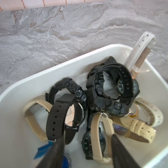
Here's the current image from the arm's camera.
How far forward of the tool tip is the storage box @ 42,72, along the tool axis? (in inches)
2.7 inches
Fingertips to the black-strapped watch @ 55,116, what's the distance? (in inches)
1.7 inches
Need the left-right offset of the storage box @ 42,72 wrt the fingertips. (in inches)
left: 2.6 inches
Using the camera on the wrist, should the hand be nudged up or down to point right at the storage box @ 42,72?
up
